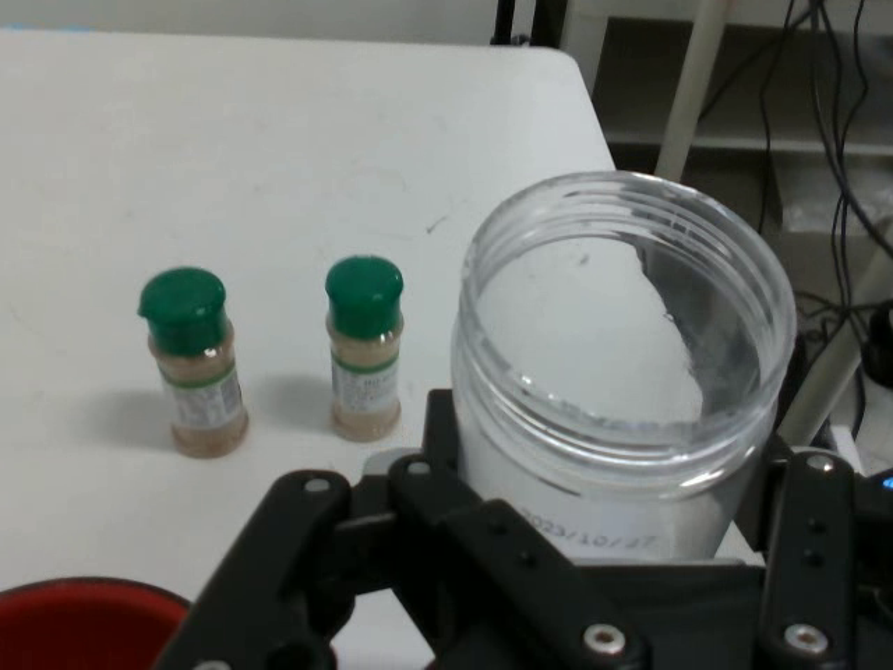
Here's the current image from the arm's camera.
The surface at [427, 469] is 9.5 inches above the table.
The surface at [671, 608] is 10.2 inches above the table.
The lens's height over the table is 14.2 inches.
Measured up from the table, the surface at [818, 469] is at 9.8 inches.
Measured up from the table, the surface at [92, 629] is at 1.7 inches.
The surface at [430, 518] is 9.9 inches above the table.
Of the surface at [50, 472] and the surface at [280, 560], the surface at [280, 560] is higher.
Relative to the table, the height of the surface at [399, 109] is 0.0 inches.
